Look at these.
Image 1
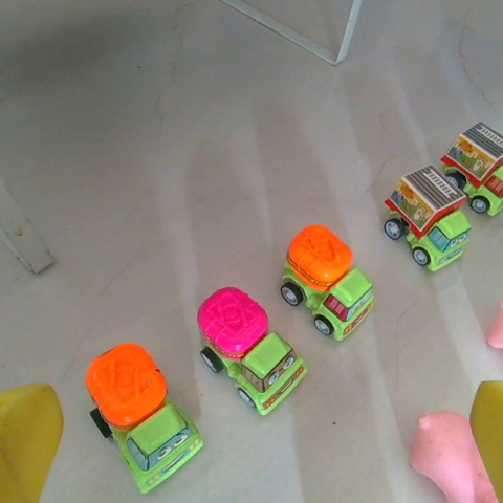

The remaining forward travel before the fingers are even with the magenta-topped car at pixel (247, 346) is 6.7 centimeters.
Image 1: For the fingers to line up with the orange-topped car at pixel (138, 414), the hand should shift 4.6 centimeters to the left.
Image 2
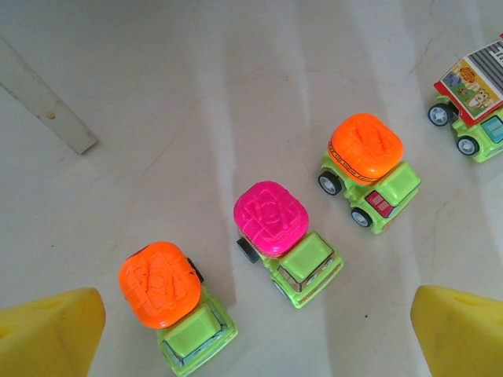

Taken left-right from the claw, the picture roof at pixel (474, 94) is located 10.9 centimeters to the right.
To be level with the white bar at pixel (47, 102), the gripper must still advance 5.8 centimeters.
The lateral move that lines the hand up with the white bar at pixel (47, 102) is 8.6 centimeters to the left.
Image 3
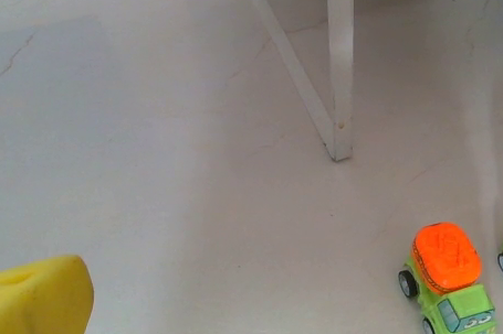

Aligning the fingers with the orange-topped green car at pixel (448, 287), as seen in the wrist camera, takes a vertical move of 7.5 centimeters down.
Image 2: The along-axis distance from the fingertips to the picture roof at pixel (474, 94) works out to 8.9 centimeters.
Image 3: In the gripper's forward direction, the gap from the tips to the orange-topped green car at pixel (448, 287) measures 6.6 centimeters.
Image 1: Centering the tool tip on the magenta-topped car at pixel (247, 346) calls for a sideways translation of 0.6 centimeters to the left.
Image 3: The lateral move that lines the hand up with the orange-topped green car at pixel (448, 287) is 6.2 centimeters to the right.
